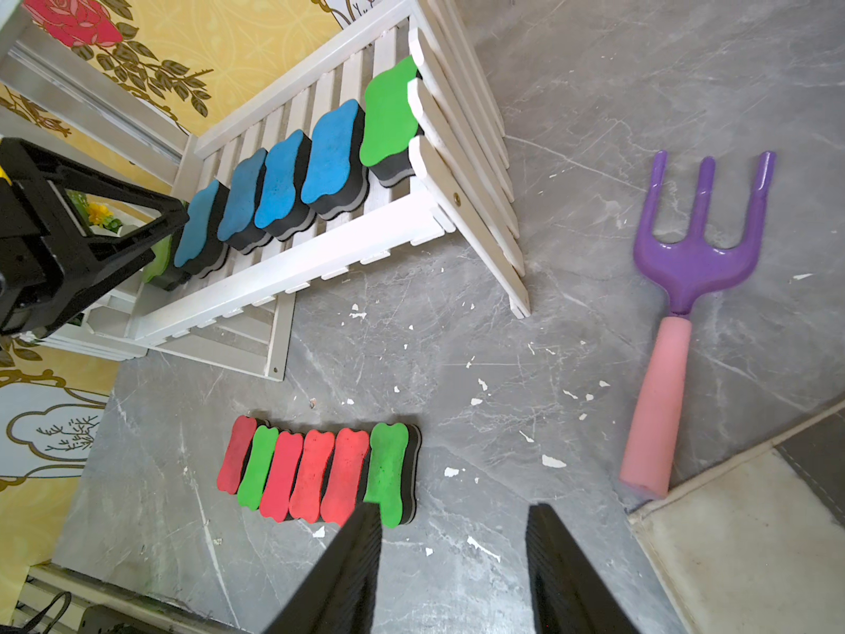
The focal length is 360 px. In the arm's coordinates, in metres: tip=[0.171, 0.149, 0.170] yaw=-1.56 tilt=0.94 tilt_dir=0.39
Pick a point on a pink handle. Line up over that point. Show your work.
Pink handle: pixel (645, 474)
Where the gripper would land: (565, 496)
Gap right in the picture ≈ 0.048 m
Gap up in the picture ≈ 0.013 m
Picture right, in the arm's axes = (cos(yaw), sin(yaw)) = (cos(-1.56), sin(-1.56)) = (0.011, -1.000)
Picture up, in the arm's axes = (-sin(yaw), cos(yaw)) = (1.000, 0.011)
Move = gap right * picture right + gap up * picture up = 0.048 * (0.011, -1.000) + 0.013 * (1.000, 0.011) = (0.014, -0.048) m
Target = tip + move = (0.171, 0.149) + (0.014, -0.048) = (0.185, 0.101) m
Distance to move = sqrt(0.014^2 + (-0.048)^2) = 0.050 m
Lined up to begin with (within 0.02 m)? 0.050 >= 0.02, so no
